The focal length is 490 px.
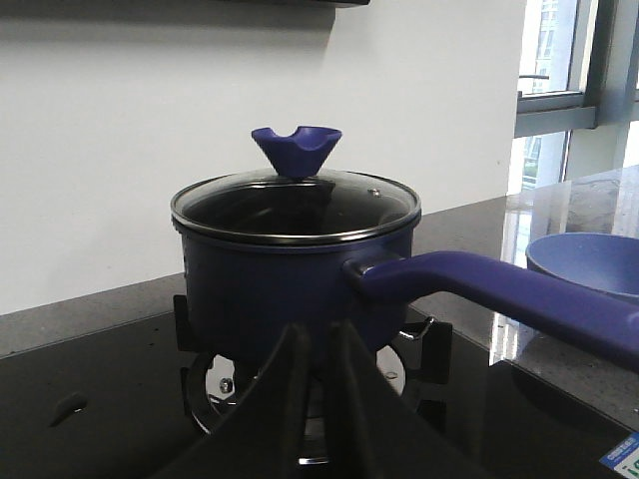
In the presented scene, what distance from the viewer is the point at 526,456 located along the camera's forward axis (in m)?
0.313

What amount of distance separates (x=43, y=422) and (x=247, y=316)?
0.182m

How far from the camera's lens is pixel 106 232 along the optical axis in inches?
20.78

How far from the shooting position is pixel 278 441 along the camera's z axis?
67 millimetres

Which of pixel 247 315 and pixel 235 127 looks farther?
pixel 235 127

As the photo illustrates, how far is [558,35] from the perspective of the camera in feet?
5.282

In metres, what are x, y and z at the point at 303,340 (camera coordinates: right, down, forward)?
(-0.004, 0.025, 0.101)

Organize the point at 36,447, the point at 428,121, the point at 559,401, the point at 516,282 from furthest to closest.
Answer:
the point at 428,121 → the point at 559,401 → the point at 36,447 → the point at 516,282

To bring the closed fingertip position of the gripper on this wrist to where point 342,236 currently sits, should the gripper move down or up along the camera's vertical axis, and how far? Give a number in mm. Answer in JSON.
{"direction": "up", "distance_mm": 24}

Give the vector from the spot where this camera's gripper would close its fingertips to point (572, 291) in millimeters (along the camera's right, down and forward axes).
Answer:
(94, -6, 68)

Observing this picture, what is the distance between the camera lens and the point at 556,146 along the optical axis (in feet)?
5.602

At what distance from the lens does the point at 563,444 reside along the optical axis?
32.2 centimetres

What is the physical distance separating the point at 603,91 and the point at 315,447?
1708 mm

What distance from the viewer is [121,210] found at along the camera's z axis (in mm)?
530

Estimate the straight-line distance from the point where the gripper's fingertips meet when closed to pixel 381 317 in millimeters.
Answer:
186

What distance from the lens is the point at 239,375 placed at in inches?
14.35

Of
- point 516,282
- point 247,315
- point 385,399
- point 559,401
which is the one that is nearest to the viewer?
point 385,399

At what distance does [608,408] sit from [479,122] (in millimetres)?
548

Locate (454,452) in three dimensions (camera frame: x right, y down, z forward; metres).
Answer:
(0.018, 0.031, 0.067)

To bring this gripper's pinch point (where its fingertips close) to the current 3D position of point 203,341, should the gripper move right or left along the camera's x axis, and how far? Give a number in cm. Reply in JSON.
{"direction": "left", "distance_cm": 7.5}

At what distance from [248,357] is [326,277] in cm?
7.4

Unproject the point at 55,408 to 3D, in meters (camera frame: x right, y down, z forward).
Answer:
(-0.192, 0.137, 0.360)

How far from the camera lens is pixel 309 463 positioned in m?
0.287

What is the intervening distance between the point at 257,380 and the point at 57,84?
0.479 meters

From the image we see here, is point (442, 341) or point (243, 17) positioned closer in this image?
point (442, 341)

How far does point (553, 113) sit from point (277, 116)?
4.020ft

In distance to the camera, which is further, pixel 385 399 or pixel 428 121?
pixel 428 121
